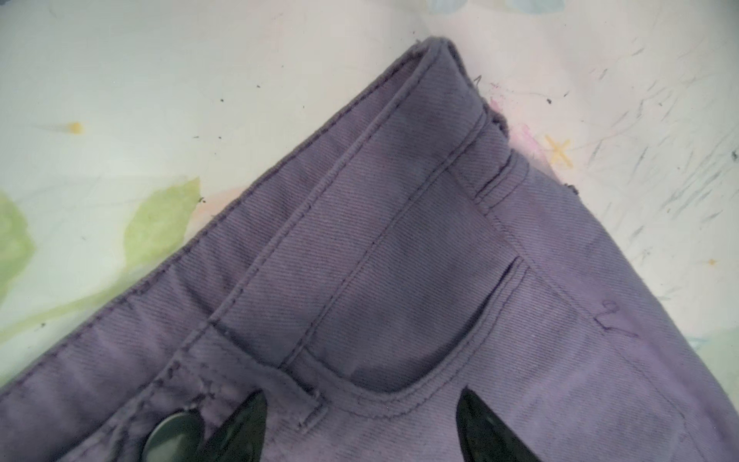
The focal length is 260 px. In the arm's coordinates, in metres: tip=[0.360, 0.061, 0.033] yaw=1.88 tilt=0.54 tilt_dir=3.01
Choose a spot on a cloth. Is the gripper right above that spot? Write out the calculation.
Cloth: at (404, 272)
Where the gripper would land: (348, 382)
Offset right in the picture ≈ 0.028 m
Offset up in the picture ≈ 0.042 m
Picture right, in the arm's axes = (cos(yaw), sin(yaw)) = (cos(1.88), sin(1.88)) = (-0.304, 0.953)
Picture up, in the arm's axes = (-sin(yaw), cos(yaw)) = (-0.953, -0.304)
Move = offset right × picture right + offset up × picture up = 0.028 × (-0.304, 0.953) + 0.042 × (-0.953, -0.304) = (-0.049, 0.014) m
Target = tip + move = (0.360, 0.061) + (-0.049, 0.014) = (0.311, 0.075) m
Distance to move = √((-0.049)² + 0.014²) = 0.051 m
Lined up (within 0.02 m)? 0.051 ≥ 0.02, so no
